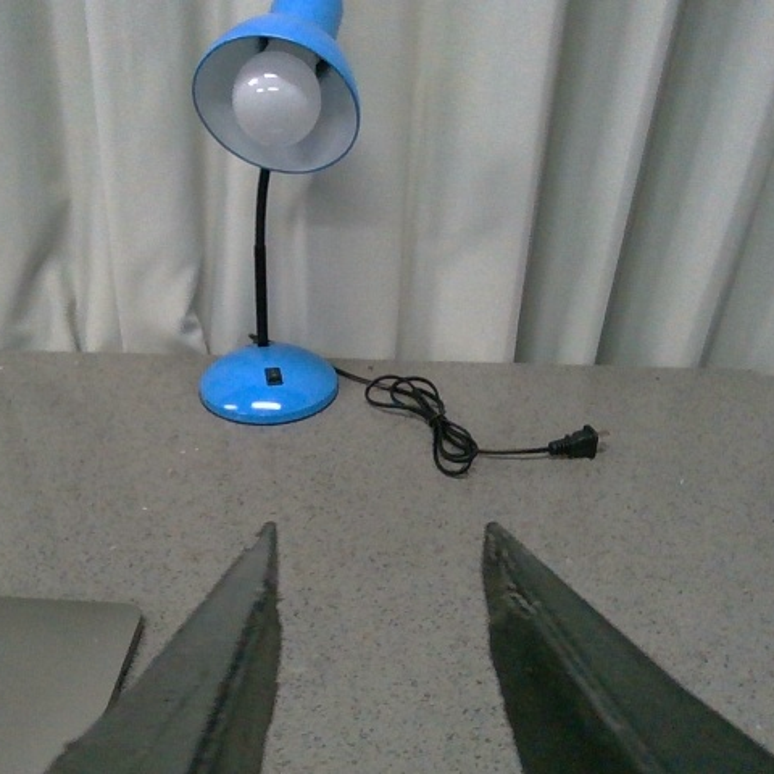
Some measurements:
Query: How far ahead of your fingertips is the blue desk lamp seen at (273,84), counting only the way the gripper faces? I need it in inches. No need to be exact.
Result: I'd say 14 inches.
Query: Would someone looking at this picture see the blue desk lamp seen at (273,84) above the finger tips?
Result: Yes.
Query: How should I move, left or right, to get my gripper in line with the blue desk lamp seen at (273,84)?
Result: Should be left.
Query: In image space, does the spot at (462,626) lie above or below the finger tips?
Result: In the photo, the spot at (462,626) is below the finger tips.
